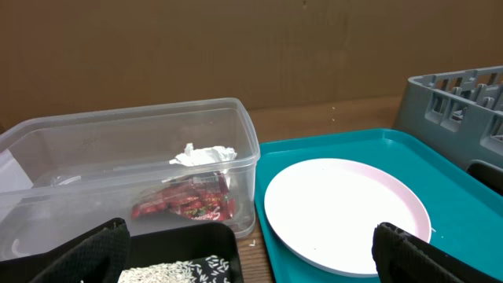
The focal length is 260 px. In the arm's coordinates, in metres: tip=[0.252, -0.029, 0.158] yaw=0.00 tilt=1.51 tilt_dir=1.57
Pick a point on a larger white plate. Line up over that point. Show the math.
Larger white plate: pixel (332, 196)
Going straight down, the gripper lands: below the image
Error right in the image ≈ 0.103 m
Error up in the image ≈ 0.193 m
Image right, in the arm's axes = (cos(yaw), sin(yaw)) = (cos(0.00), sin(0.00)) = (1.000, 0.000)
Image up, in the arm's axes = (-sin(yaw), cos(yaw)) = (0.000, 1.000)
Move = error right × image right + error up × image up = 0.103 × (1.000, 0.000) + 0.193 × (0.000, 1.000) = (0.103, 0.193) m
Target = tip + move = (0.252, -0.029) + (0.103, 0.193) = (0.355, 0.164) m
Length of the move = √(0.103² + 0.193²) = 0.219 m
Lined up before the move (within 0.02 m)? 0.219 ≥ 0.02, so no
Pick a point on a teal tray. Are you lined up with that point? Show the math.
Teal tray: pixel (464, 204)
Going straight down, the gripper lands: below the image
Error right in the image ≈ 0.271 m
Error up in the image ≈ 0.179 m
Image right, in the arm's axes = (cos(yaw), sin(yaw)) = (cos(0.00), sin(0.00)) = (1.000, 0.000)
Image up, in the arm's axes = (-sin(yaw), cos(yaw)) = (0.000, 1.000)
Move = error right × image right + error up × image up = 0.271 × (1.000, 0.000) + 0.179 × (0.000, 1.000) = (0.271, 0.179) m
Target = tip + move = (0.252, -0.029) + (0.271, 0.179) = (0.523, 0.150) m
Length of the move = √(0.271² + 0.179²) = 0.325 m
Lined up (within 0.02 m)? 0.325 ≥ 0.02, so no
